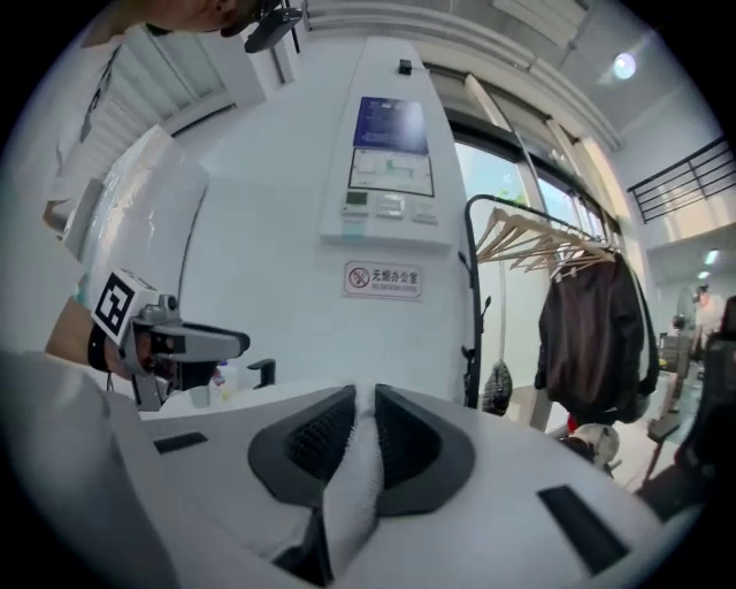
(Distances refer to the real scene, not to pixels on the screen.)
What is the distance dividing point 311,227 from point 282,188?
0.225 m

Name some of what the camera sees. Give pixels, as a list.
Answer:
- towel (351, 495)
- brown jacket (599, 329)

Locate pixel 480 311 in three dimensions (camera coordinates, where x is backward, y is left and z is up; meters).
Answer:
(-0.461, -0.340, -0.036)

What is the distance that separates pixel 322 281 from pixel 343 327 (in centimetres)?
16.0

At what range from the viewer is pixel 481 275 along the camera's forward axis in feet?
2.461

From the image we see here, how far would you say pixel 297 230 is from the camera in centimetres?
55.1

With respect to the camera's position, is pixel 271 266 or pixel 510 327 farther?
pixel 510 327

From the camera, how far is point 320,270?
54.4 centimetres

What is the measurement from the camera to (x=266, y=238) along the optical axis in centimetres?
54.5

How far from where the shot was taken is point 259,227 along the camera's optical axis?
54.7 centimetres

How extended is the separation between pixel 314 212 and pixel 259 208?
227 mm

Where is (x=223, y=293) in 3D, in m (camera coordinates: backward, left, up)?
(-0.519, 0.512, 0.019)

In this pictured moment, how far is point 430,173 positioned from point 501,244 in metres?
0.398

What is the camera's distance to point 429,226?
516mm

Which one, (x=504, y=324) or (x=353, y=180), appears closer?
(x=353, y=180)

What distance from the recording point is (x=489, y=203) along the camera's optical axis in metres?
0.513

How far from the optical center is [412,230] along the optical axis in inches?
20.23
